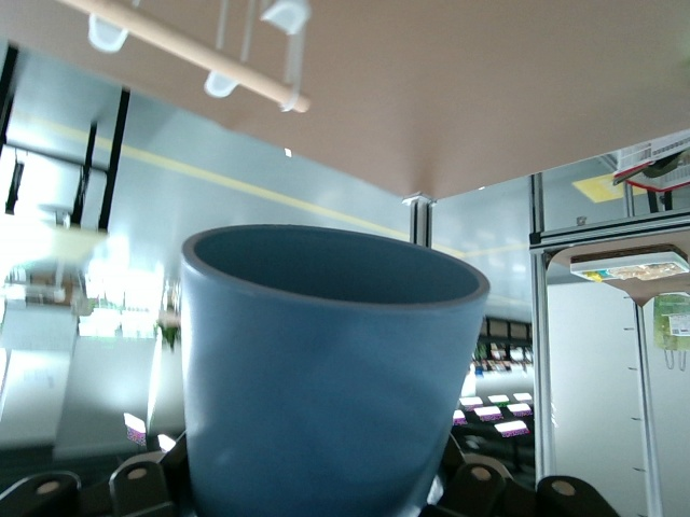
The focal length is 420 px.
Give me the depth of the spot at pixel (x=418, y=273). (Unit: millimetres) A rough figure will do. The spot at pixel (x=418, y=273) sits 131 millimeters from the camera.
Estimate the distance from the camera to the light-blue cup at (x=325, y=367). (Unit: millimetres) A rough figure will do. In camera coordinates, the light-blue cup at (x=325, y=367) has a depth of 78 millimeters.
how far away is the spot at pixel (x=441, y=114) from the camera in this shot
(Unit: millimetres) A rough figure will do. The distance from the camera to the spot at pixel (x=441, y=114) is 607 millimeters.
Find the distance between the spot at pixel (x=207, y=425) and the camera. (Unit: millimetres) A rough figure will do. The distance between the lens and the spot at pixel (x=207, y=425) is 92 millimeters.
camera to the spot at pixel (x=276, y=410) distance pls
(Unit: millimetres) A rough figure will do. From where the picture was taken, the spot at pixel (x=276, y=410) is about 82 millimeters away.
